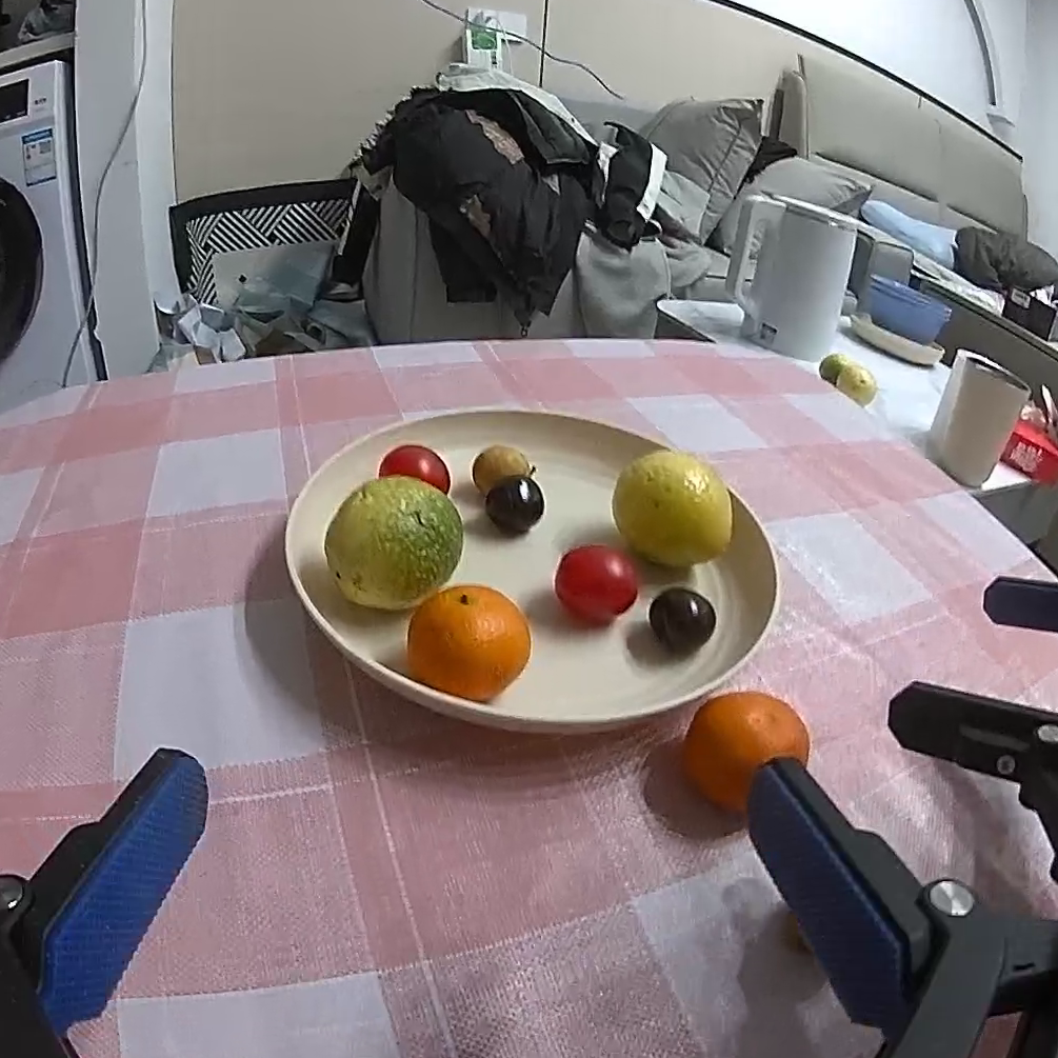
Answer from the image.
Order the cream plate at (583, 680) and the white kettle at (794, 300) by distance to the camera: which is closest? cream plate
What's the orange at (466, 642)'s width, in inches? 1.5
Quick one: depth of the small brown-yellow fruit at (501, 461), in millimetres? 294
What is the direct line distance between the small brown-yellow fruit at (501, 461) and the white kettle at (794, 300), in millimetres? 708
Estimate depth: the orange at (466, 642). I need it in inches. 7.6
